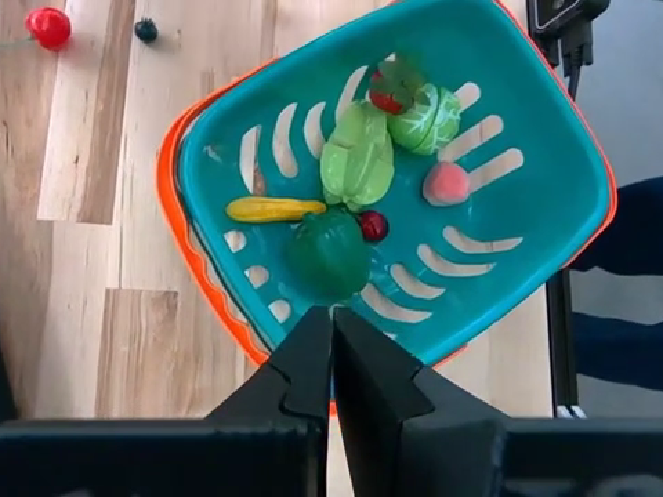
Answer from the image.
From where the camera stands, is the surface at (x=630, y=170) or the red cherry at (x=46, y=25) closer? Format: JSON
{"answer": "red cherry at (x=46, y=25)"}
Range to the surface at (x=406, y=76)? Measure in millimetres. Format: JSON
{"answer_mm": 278}
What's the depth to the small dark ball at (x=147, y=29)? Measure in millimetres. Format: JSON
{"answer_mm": 289}
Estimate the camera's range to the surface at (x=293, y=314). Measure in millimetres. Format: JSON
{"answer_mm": 294}
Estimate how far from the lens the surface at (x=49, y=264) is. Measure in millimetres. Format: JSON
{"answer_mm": 259}
